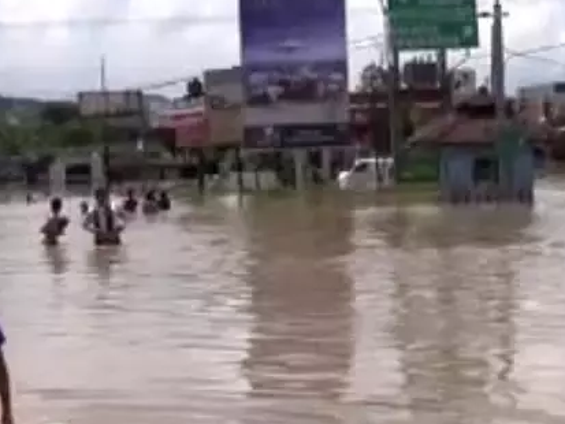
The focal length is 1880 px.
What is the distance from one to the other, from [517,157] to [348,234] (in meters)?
16.1

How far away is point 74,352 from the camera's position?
57.2ft

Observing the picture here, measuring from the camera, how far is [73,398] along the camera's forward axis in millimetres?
14110

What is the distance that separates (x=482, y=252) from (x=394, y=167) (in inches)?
1462

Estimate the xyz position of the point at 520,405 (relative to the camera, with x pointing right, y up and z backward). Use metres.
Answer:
(1.65, -1.34, -12.97)

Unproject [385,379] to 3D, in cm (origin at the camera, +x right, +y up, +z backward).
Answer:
(80, -130, -1464)

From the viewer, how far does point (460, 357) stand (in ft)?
52.4

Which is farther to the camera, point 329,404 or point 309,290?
point 309,290

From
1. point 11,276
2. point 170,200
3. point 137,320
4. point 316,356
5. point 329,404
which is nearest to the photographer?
point 329,404

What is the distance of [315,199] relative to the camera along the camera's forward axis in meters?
61.2

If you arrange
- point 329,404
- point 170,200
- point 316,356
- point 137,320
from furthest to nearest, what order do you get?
point 170,200
point 137,320
point 316,356
point 329,404

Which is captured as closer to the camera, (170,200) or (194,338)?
(194,338)

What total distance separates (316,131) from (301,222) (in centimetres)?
2850

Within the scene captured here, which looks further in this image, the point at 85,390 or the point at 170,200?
the point at 170,200

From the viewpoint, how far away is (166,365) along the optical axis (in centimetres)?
1605

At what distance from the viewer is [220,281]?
2601cm

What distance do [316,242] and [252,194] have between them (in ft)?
113

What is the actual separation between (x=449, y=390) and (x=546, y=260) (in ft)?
48.4

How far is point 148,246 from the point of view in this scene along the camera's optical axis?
35.2 meters

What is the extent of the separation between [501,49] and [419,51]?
459 cm

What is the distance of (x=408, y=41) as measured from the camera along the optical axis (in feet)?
196

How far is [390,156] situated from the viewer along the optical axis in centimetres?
7743

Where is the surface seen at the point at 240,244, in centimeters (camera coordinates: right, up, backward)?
(-79, -61, -3575)
